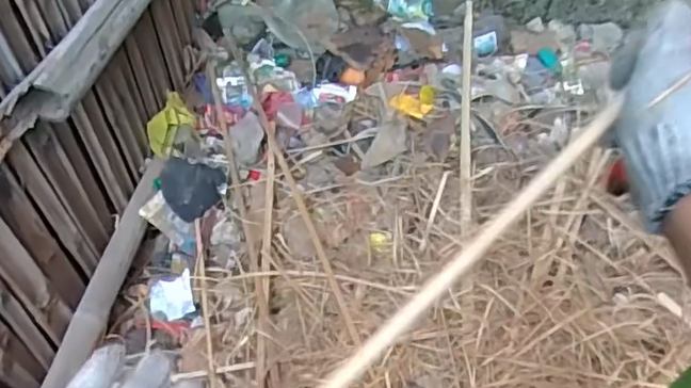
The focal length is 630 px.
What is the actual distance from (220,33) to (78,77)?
539 mm

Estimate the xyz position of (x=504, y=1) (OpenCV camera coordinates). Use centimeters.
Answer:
(36.2, -43.8, 142.1)

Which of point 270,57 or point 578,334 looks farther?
point 270,57

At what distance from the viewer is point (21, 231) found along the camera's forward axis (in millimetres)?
792

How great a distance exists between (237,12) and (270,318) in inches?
27.96

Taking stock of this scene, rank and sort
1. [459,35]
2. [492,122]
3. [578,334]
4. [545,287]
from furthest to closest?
[459,35], [492,122], [545,287], [578,334]

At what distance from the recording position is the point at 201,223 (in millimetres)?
1042

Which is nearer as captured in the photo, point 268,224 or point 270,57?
point 268,224

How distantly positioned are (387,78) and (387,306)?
0.526 metres

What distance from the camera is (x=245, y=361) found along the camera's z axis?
2.911 ft

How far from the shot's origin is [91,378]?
16.24 inches

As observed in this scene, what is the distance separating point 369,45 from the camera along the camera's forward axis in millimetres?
1337

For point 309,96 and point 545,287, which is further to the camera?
point 309,96

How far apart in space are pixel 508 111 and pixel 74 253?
843mm

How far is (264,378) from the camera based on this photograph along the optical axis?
2.796 ft

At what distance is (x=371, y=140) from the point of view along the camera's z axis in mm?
1151

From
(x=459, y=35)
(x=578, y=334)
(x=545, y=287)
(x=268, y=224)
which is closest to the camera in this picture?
(x=578, y=334)

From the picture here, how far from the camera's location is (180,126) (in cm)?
110.2

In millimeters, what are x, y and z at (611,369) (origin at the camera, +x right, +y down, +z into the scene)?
(349, 230, 819)

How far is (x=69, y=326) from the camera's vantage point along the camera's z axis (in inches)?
33.41

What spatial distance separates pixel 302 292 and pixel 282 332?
6.6 cm

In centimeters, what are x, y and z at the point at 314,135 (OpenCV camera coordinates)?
(-5.9, -10.9, 117.3)

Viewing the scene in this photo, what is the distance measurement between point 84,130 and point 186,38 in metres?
0.432
